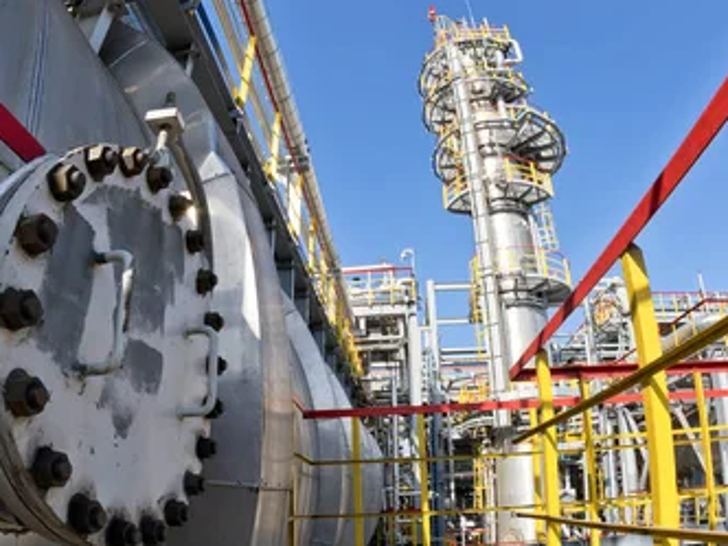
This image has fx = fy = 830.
In this image, the depth of the point at (255, 465) is roughly 2.35 m.
The vertical pipe at (658, 452) has a depth from the camera of 1.94 m.
The metal plate at (80, 343) lies at a distance from the vertical pipe at (658, 452) of about 1.31 m.
Along the camera's viewing axis, the metal plate at (80, 343) is 1.59 m out.
The point at (44, 507) lies at roughly 1.48 m from the camera.
The real-world distance between the point at (240, 483) and the point at (255, 465) is approximately 0.07 m.
In camera coordinates, the point at (240, 483) has a depth of 2.33 m.
